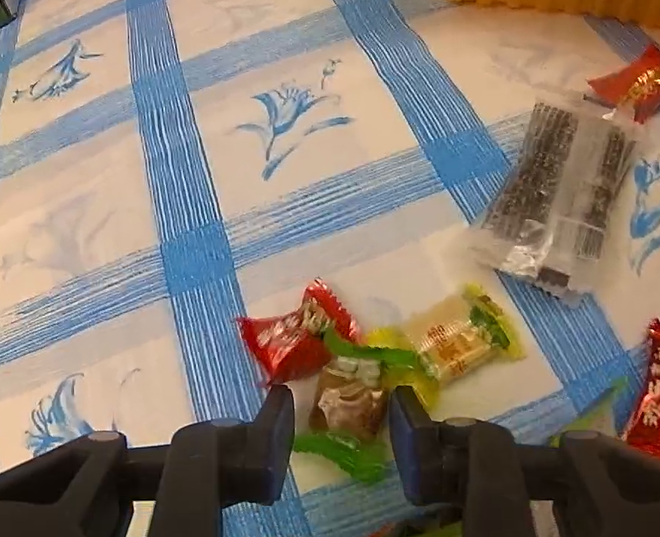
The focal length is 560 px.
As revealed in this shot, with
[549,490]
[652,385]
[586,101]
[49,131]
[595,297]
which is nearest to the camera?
[549,490]

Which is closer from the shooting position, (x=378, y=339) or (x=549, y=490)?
(x=549, y=490)

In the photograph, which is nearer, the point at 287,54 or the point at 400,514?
the point at 400,514

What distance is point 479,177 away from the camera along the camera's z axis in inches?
8.35

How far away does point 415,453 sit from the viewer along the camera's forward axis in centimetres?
10.2

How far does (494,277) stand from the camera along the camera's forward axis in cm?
19.0

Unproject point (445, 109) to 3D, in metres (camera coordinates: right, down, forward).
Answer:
(0.050, -0.069, 0.232)

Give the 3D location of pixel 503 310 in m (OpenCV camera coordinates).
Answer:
(0.059, 0.014, 0.182)

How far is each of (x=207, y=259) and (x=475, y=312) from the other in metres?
0.10

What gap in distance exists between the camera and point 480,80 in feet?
0.78

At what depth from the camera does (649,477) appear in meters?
0.07

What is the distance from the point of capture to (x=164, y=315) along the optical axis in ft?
0.67

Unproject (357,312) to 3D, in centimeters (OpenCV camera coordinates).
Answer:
(0.9, 1.5, 19.2)

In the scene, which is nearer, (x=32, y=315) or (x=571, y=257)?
(x=571, y=257)

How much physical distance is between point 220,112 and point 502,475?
0.716ft

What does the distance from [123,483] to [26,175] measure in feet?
0.75

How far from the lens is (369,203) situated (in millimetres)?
214

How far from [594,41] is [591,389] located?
0.18 m

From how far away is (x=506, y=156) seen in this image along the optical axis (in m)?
0.21

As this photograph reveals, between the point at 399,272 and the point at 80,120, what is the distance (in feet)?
0.63

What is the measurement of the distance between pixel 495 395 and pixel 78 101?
0.26m

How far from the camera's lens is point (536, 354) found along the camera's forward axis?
173mm

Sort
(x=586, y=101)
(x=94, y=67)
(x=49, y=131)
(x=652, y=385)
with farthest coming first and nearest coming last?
(x=94, y=67) → (x=49, y=131) → (x=586, y=101) → (x=652, y=385)
